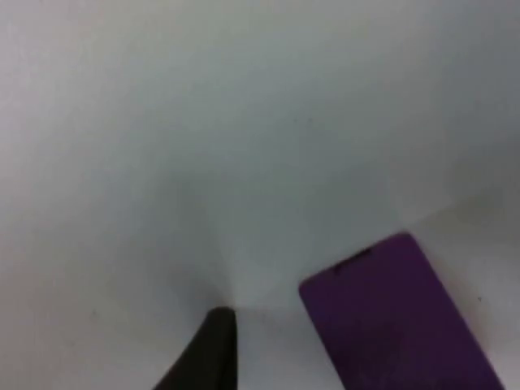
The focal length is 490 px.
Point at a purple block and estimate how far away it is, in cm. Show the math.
Position in the image: (390, 318)
Endpoints: (337, 371), (457, 307)
Apparent span = √((457 - 337)² + (371 - 307)²) = 136 px
Physical span ≈ 3.0 cm
Depth = focal length · physical span / apparent span = 490 · 3.0 / 136 = 10.8 cm
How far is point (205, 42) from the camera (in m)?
0.097
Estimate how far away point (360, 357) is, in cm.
11.0
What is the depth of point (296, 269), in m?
0.124
